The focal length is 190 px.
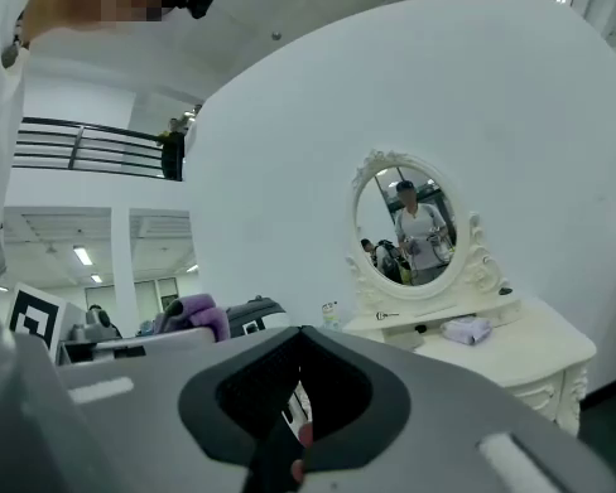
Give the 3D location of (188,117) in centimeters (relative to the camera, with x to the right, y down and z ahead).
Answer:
(-195.5, -209.9, 243.8)

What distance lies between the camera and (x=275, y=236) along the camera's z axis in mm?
1254

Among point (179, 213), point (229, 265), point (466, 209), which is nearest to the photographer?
point (466, 209)

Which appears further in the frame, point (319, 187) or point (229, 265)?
point (229, 265)

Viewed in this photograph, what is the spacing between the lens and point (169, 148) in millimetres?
2393

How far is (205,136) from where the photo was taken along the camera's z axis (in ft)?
6.344

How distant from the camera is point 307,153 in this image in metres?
1.075

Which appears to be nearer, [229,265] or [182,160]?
[229,265]

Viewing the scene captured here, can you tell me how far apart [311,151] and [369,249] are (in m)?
0.654

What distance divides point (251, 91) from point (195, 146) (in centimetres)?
122.2

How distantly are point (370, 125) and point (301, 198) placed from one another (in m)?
0.559

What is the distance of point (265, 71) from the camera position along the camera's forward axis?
129.5 centimetres

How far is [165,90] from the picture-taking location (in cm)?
250.7

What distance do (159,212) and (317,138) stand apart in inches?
87.86

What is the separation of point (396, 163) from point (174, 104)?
4.513 metres

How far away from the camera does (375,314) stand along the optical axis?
0.885m

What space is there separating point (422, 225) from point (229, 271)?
152.3 cm

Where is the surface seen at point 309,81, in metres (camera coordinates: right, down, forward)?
(0.019, -1.113, 1.037)

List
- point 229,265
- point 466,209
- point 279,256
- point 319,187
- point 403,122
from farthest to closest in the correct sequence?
1. point 229,265
2. point 279,256
3. point 319,187
4. point 403,122
5. point 466,209

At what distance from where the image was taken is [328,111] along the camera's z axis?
97.3 cm

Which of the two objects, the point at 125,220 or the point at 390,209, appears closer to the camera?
the point at 390,209

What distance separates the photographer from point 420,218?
0.798m

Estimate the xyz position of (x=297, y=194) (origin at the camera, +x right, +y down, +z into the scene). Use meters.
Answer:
(-0.065, -0.315, 1.135)
